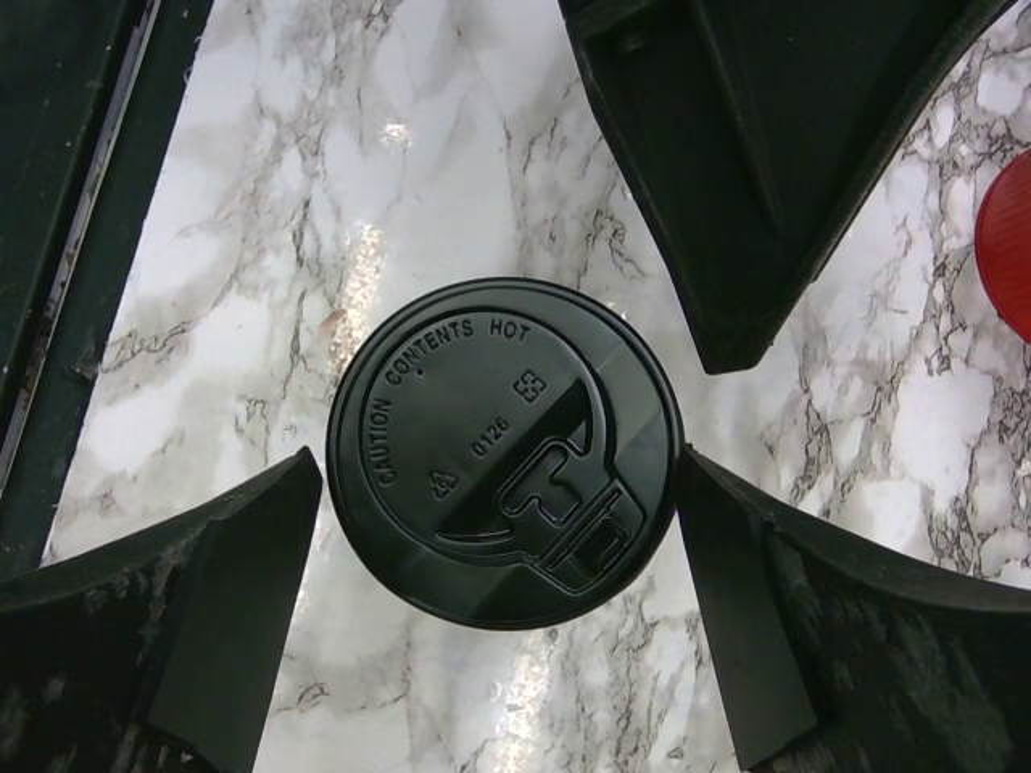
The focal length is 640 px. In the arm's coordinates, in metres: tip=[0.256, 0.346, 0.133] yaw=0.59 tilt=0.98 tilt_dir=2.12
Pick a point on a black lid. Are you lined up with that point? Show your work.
Black lid: at (506, 430)
Where the gripper would land, going straight down: (494, 473)
Error right in the image ≈ 0.003 m
Error up in the image ≈ 0.010 m
Image right, in the arm's axes = (cos(yaw), sin(yaw)) = (cos(0.59), sin(0.59)) = (0.831, 0.556)
Image up, in the arm's axes = (-sin(yaw), cos(yaw)) = (-0.556, 0.831)
Move = error right * image right + error up * image up = 0.003 * (0.831, 0.556) + 0.010 * (-0.556, 0.831) = (-0.003, 0.010) m
Target = tip + move = (0.256, 0.346) + (-0.003, 0.010) = (0.253, 0.356) m
Distance to move = sqrt((-0.003)^2 + 0.010^2) = 0.010 m
Lined up (within 0.02 m)? 0.010 < 0.02, so yes
